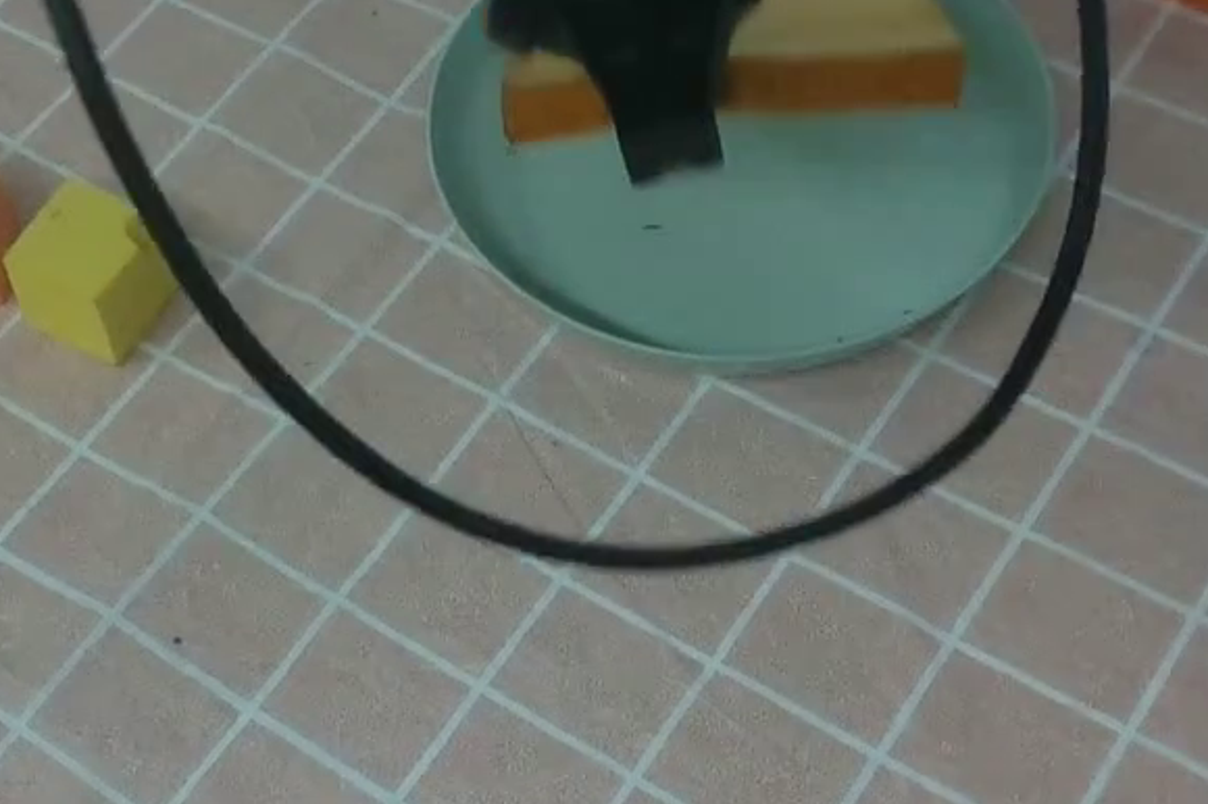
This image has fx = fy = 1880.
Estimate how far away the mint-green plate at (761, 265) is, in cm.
55.5
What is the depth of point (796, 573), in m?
0.516
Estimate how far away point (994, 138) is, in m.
0.576
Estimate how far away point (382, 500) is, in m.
0.541
